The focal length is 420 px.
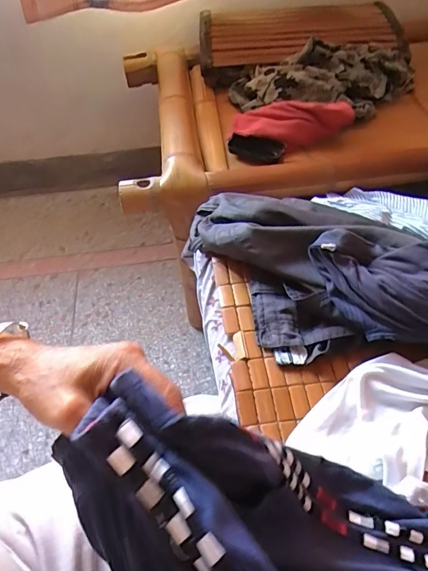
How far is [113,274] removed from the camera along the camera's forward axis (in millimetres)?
1225

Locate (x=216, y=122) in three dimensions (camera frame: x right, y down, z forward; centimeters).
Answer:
(0.5, -36.9, 94.4)

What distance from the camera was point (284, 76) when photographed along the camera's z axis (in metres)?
0.916

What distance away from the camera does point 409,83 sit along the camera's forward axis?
3.185 ft

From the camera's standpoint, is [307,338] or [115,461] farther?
[307,338]

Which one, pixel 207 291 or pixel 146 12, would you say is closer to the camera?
pixel 207 291

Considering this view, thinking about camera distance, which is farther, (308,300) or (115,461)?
(308,300)

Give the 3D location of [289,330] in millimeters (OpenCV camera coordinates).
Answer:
(98, 58, 541)

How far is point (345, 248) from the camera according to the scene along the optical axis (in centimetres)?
51.8

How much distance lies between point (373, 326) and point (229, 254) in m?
0.220

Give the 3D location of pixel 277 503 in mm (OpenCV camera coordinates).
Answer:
(50, 171, 328)

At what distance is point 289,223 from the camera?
569 mm

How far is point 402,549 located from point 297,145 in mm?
689

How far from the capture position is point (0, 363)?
0.274 metres

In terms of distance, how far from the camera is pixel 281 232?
55.5 cm

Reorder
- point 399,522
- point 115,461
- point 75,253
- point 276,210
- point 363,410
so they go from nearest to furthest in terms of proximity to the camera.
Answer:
point 115,461 < point 399,522 < point 363,410 < point 276,210 < point 75,253

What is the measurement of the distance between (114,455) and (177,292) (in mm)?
965

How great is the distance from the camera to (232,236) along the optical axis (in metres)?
0.580

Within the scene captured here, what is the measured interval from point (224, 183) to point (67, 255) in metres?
0.700

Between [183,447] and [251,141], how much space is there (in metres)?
0.725

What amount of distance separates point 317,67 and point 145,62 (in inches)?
19.91

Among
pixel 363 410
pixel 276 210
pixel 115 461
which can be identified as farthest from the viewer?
pixel 276 210

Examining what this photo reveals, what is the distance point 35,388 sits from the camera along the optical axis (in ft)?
0.852
